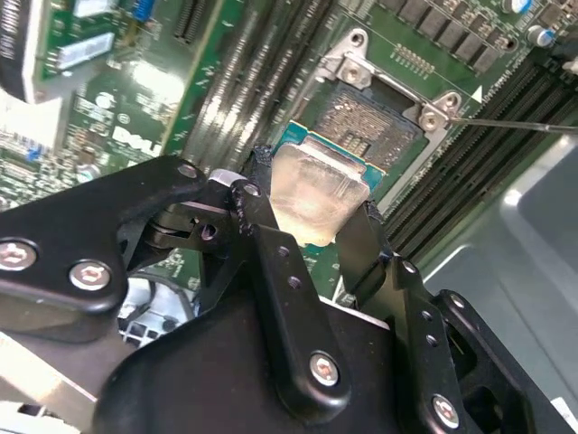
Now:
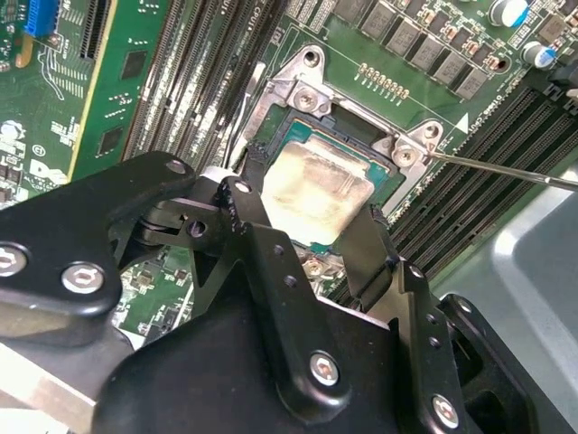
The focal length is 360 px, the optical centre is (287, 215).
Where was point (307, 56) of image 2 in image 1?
[353, 38]
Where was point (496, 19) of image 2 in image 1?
[506, 7]
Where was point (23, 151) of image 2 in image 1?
[110, 119]
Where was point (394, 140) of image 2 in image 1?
[421, 108]
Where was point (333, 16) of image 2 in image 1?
[376, 5]
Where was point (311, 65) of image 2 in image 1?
[356, 45]
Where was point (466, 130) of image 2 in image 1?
[480, 100]
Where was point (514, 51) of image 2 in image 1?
[520, 33]
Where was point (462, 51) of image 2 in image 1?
[479, 33]
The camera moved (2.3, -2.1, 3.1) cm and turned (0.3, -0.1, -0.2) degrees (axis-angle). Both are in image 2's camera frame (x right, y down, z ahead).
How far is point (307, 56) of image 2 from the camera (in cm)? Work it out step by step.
Same point in image 1: (353, 38)
Lens distortion: small
Corrected for the turn = (353, 38) rotated by (-0.3, 0.1, 0.2) degrees = (354, 41)
Parallax in x = 354 − 307 = 47 px
Pixels from centre = 354 − 287 = 67 px
Depth = (focal length × move right − pixels from centre × move ahead) / parallax = (360 × 2.3 − 67 × 3.1) / 47 = (828 − 207.7) / 47 = 620.3 / 47 = 13.2 cm
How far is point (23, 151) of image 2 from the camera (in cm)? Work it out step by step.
Same point in image 1: (110, 119)
Lens distortion: small
Corrected for the turn = (110, 119) rotated by (-0.3, 0.1, 0.2) degrees = (111, 120)
Parallax in x = 111 − 23 = 88 px
Pixels from centre = 111 − 287 = -176 px
Depth = (focal length × move right − pixels from centre × move ahead) / parallax = (360 × 2.3 − (-176) × 3.1) / 88 = (828 − (-545.6)) / 88 = 1373.6 / 88 = 15.6 cm
